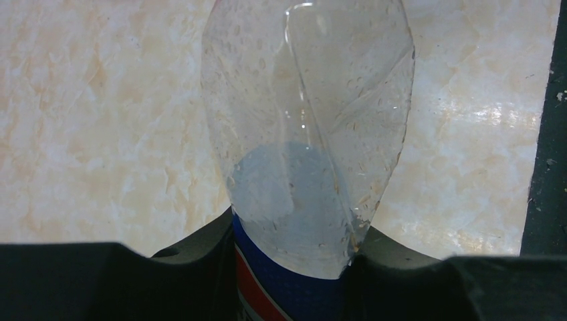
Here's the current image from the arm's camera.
### Of the spot at pixel <217, 261> and the spot at pixel <105, 151>, which one is farther from the camera?
spot at pixel <105, 151>

### is the spot at pixel <204, 241> further away than 4.6 cm from cam
yes

### the depth at the spot at pixel <444, 21>, in cm? Leave out the unit.
24.2

### Compare the depth of the spot at pixel <443, 212> and the spot at pixel <28, 164>. Which is farther?
spot at pixel <28, 164>

### How far off is the spot at pixel <511, 74> from whoever took this picture, in cm? Leave out the unit.
22.1

### Estimate the real-world distance between the spot at pixel <444, 21> and the spot at pixel <105, 151>. (Unit: cm) Leave out the unit.
36.8

